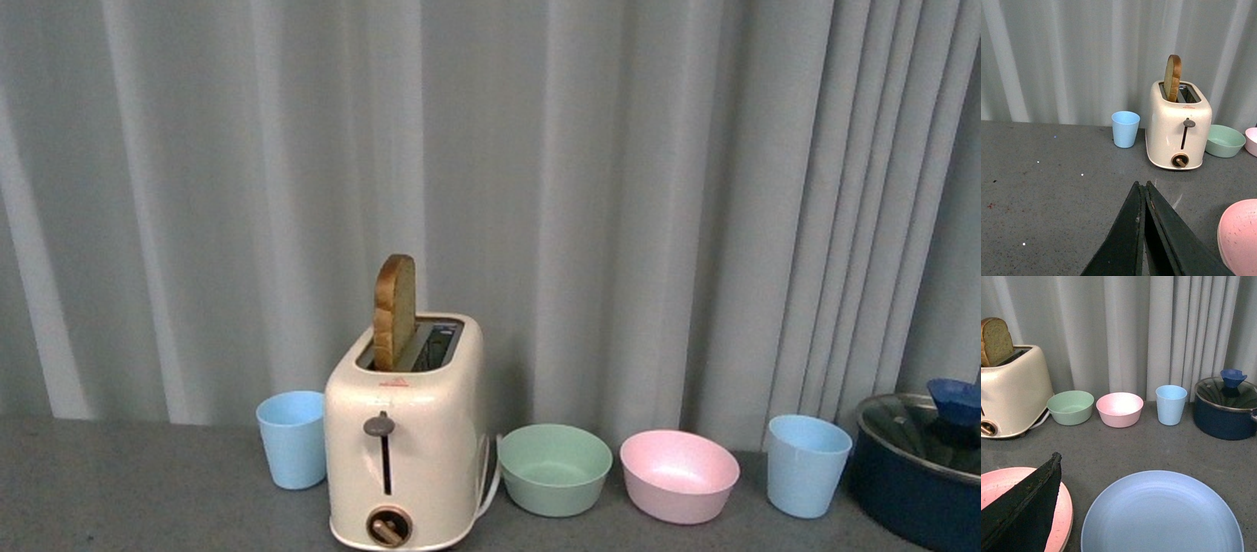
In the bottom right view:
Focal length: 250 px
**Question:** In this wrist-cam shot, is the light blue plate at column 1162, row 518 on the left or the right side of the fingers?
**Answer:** right

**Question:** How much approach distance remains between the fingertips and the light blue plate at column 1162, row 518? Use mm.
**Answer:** approximately 171 mm

